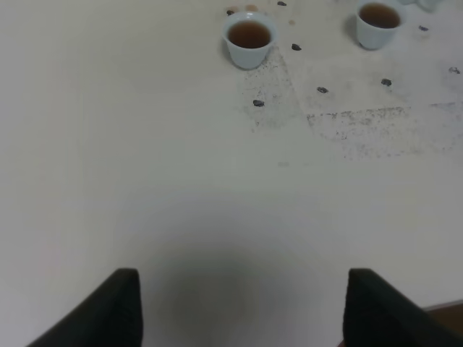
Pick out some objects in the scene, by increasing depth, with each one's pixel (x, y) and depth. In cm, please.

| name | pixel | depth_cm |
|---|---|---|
| white cup | [244, 58] | 44.4 |
| white cup | [370, 37] | 47.0 |

